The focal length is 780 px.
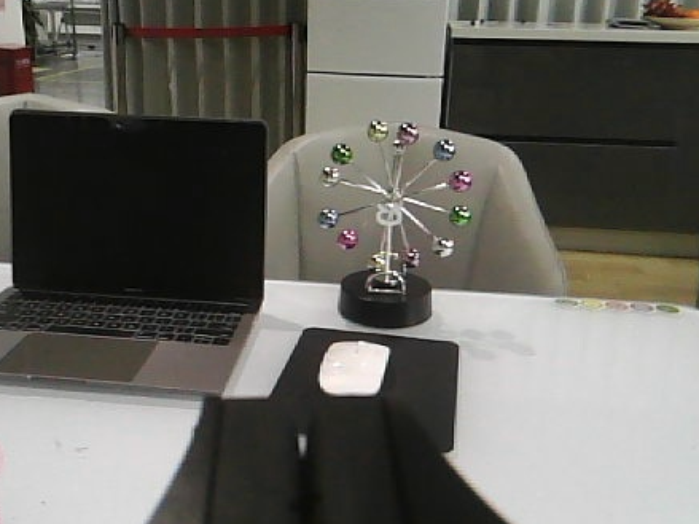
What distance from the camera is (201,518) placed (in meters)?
0.09

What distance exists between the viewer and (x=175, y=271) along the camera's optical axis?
88.4 centimetres

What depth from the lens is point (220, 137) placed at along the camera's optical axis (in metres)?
0.85

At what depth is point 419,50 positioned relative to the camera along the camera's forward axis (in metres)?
3.25

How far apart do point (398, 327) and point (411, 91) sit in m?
2.59

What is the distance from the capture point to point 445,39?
3237 millimetres

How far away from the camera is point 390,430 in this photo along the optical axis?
0.356 feet

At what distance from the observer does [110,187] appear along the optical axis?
0.87 meters

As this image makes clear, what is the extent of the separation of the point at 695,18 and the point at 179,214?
3.00 m

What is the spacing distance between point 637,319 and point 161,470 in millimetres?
569

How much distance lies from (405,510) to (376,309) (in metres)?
0.76

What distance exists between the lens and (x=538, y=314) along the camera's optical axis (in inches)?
35.78

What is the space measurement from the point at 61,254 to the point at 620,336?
62.7cm

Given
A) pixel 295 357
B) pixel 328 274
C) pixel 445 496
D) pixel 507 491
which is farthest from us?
pixel 328 274

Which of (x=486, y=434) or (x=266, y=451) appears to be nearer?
(x=266, y=451)

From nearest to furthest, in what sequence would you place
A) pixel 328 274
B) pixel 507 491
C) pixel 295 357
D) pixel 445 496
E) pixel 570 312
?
pixel 445 496 < pixel 507 491 < pixel 295 357 < pixel 570 312 < pixel 328 274

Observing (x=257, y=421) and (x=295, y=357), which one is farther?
(x=295, y=357)

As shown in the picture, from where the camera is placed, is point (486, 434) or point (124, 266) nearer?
point (486, 434)

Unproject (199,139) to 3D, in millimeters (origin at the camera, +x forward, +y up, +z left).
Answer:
(853, 135, 165)

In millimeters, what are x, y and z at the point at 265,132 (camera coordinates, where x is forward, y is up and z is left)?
(850, 141, 92)

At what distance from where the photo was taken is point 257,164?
855 mm

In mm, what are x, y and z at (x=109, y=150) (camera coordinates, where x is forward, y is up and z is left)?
(862, 125, 270)

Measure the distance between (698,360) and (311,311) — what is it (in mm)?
398
